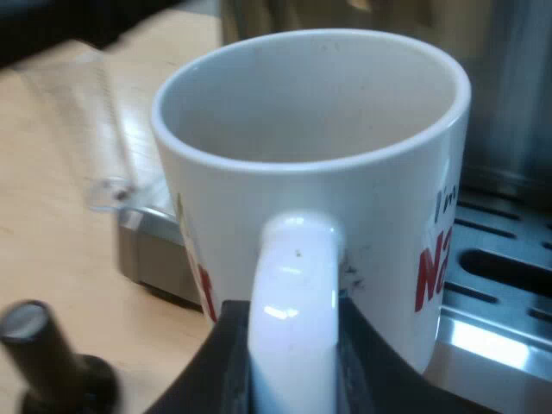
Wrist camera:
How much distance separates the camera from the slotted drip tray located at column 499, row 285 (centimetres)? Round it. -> 24
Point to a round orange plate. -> Round orange plate not visible
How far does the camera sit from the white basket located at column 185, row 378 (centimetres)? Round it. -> No white basket in this image
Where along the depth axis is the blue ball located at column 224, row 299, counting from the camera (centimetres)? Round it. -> Blue ball not found
